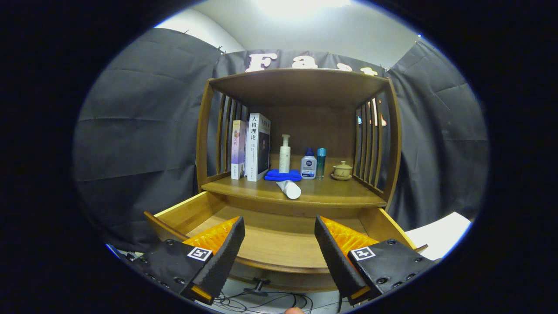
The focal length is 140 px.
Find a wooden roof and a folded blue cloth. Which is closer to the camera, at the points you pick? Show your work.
Wooden roof: at (301, 85), depth ≈ 40.6 cm
Folded blue cloth: at (283, 175), depth ≈ 51.7 cm
Compare the depths: 40.6 < 51.7
Closer to the camera: wooden roof
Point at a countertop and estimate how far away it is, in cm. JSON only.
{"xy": [331, 194], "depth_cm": 37.5}
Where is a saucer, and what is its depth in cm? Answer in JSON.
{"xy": [341, 179], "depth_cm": 52.8}
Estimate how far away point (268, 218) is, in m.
0.42
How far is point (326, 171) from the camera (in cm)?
64.4
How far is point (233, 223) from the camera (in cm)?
12.3
